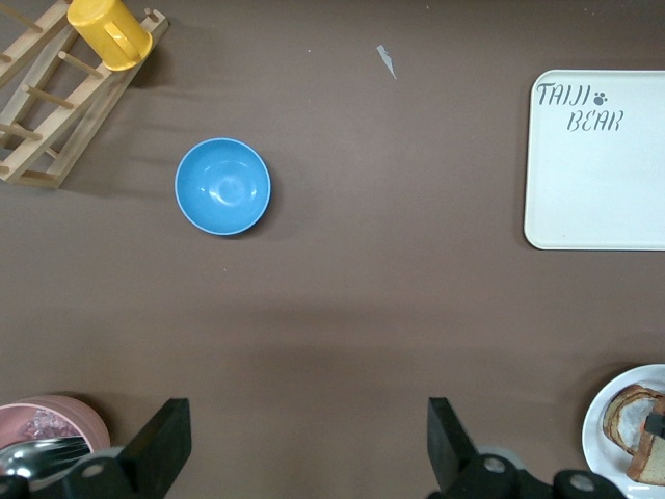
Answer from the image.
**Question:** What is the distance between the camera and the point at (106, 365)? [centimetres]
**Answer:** 64 cm

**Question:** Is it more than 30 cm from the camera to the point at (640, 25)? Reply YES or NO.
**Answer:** YES

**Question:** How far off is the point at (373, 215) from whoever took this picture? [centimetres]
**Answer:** 62 cm

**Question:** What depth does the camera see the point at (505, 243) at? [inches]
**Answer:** 24 in

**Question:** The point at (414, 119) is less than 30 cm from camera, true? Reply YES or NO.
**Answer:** NO

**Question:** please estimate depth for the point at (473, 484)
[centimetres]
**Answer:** 10 cm

